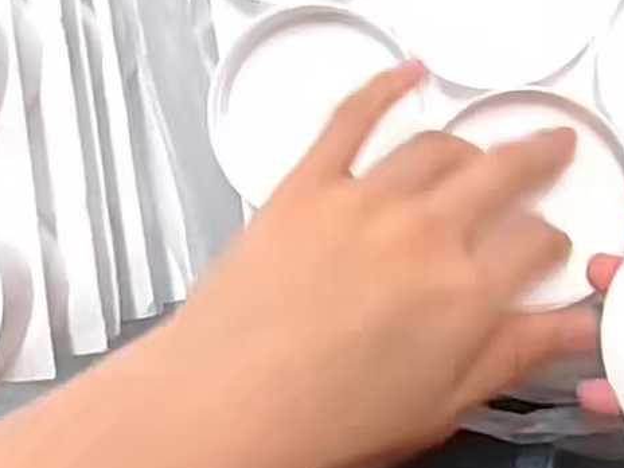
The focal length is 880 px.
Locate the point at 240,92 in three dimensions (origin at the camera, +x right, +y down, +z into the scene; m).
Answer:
(-0.026, -0.053, 0.341)

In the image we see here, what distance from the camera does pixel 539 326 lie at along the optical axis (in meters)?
0.25

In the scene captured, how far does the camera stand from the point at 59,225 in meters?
0.34

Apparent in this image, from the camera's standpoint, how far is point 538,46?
0.30 meters

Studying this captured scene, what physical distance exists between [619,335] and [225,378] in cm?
11.1

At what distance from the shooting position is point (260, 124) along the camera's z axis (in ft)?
1.13

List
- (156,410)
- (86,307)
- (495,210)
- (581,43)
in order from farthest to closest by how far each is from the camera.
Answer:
(86,307)
(581,43)
(495,210)
(156,410)

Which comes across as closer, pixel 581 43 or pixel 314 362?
pixel 314 362

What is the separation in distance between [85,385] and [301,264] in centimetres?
6.2

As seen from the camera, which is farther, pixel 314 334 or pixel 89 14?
pixel 89 14

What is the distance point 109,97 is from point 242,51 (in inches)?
2.82

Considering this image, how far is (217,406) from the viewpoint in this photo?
8.88 inches

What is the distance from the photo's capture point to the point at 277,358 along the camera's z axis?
229 millimetres

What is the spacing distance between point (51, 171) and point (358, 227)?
145 millimetres

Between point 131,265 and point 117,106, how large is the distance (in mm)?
64

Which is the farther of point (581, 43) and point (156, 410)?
point (581, 43)

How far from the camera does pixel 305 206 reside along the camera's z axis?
0.811ft

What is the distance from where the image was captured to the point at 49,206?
13.26 inches

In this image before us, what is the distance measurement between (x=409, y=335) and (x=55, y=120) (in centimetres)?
17.5

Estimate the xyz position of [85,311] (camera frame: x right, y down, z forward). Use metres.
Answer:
(-0.083, 0.029, 0.343)

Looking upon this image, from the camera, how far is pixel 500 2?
0.31 meters

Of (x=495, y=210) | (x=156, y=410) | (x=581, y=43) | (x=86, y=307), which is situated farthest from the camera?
(x=86, y=307)

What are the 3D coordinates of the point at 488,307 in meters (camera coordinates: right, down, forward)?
(0.049, 0.020, 0.241)
